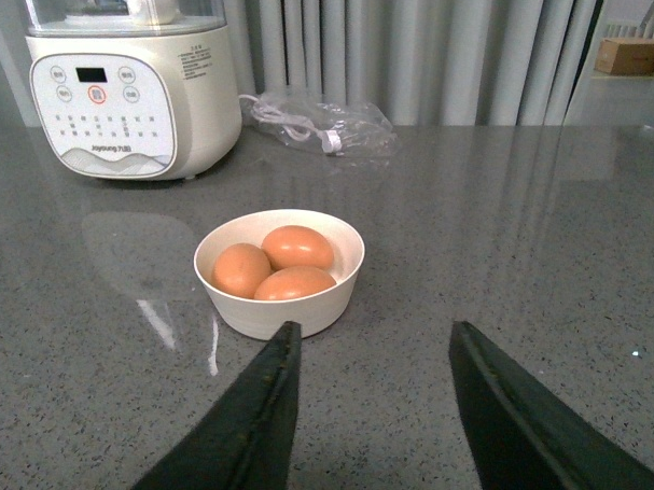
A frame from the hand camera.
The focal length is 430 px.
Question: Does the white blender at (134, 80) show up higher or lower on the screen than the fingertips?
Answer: In the image, the white blender at (134, 80) appears higher than the fingertips.

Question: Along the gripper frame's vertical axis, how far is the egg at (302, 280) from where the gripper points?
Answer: In the gripper's own frame, the vertical correction needed to align with the egg at (302, 280) is 9.2 centimeters down.

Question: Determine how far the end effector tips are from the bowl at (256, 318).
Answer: The fingertips are 17.4 centimeters from the bowl at (256, 318).

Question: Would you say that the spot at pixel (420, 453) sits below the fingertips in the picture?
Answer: Yes.

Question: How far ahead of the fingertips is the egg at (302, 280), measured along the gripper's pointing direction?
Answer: I'd say 14.8 centimeters.

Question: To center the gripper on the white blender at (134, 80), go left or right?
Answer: Going by the photo, left.

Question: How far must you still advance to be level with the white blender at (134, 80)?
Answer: 36.9 centimeters more.

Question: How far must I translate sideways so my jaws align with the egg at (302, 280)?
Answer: Something like 2.8 centimeters to the left.

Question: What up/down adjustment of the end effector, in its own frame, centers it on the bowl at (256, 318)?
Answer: The up/down move of the end effector in its own frame that lines it up with the bowl at (256, 318) is 10.6 centimeters down.

